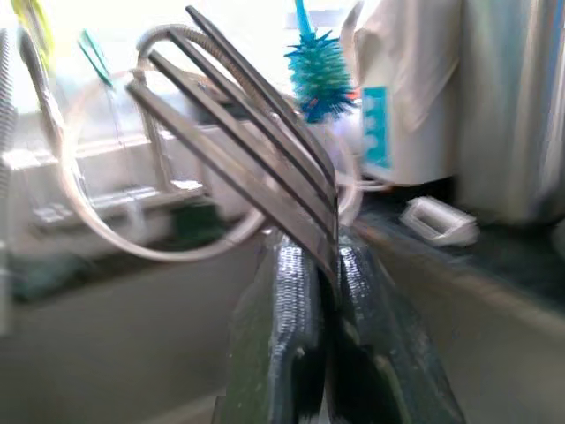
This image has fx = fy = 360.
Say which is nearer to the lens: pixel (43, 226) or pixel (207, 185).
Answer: pixel (43, 226)
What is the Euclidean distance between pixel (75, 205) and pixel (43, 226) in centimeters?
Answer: 3.7
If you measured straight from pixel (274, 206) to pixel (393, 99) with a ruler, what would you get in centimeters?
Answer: 37.5
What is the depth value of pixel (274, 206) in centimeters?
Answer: 6.6
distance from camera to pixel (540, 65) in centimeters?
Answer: 30.0
